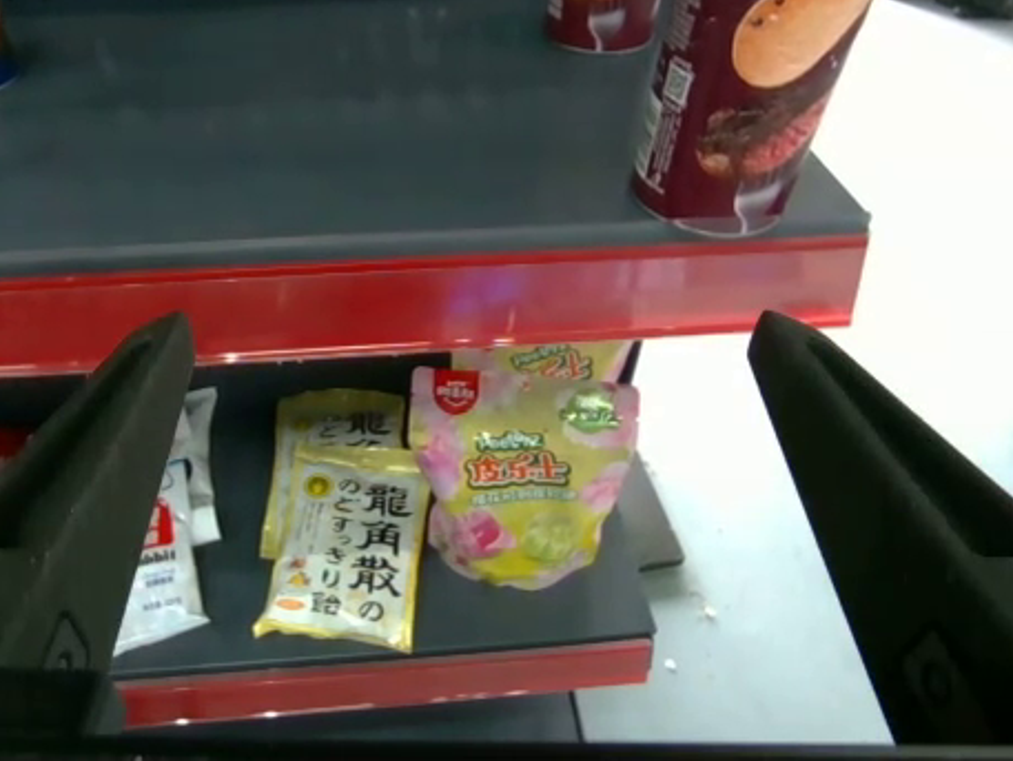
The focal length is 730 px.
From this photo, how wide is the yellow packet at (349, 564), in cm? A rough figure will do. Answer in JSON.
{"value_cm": 12}
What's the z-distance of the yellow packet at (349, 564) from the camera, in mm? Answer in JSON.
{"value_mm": 655}
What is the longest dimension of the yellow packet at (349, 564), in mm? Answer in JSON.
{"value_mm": 183}
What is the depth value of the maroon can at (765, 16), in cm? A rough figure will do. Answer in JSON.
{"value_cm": 25}
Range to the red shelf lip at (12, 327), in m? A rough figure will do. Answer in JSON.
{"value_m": 0.30}
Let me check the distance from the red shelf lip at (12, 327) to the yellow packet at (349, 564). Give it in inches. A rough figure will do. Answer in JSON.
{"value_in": 17}
